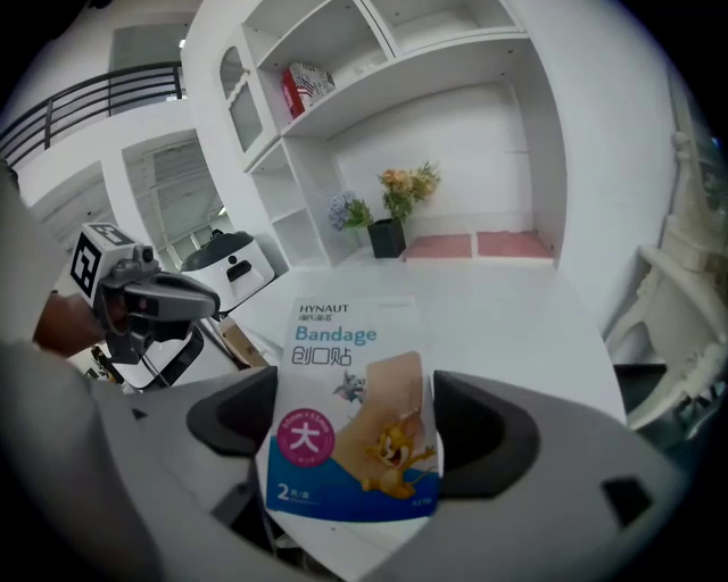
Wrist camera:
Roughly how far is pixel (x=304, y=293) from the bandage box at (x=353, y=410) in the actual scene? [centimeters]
49.0 centimeters

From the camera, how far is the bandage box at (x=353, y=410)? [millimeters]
80 millimeters

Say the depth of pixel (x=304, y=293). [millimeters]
537 millimeters

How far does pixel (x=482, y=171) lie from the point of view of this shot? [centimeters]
40.2 centimeters

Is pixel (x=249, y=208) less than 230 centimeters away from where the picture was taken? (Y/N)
Y

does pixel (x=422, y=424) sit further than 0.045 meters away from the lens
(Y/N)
Y

